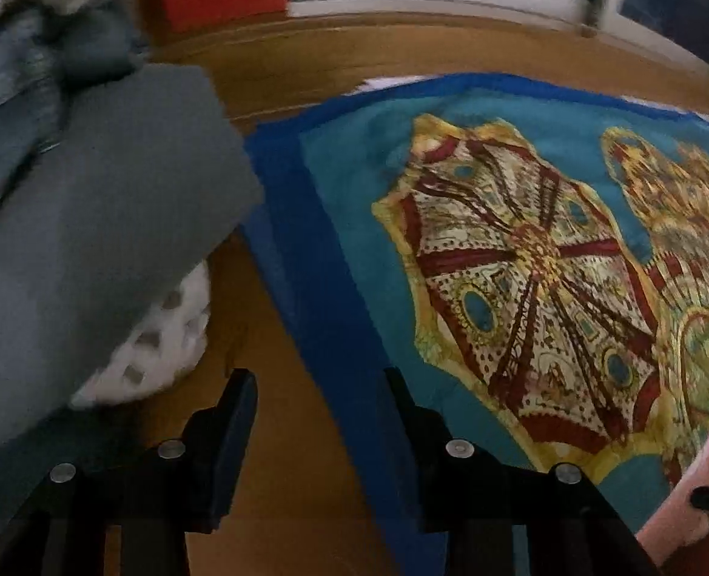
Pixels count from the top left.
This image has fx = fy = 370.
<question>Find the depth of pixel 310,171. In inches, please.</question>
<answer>~10.4 inches</answer>
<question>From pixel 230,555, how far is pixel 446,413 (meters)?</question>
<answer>~0.128 meters</answer>
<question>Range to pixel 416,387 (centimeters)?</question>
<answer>~18.2 centimeters</answer>
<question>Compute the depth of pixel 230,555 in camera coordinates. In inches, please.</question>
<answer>~5.4 inches</answer>
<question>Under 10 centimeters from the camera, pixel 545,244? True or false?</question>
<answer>false</answer>
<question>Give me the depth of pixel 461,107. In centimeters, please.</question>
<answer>~30.3 centimeters</answer>
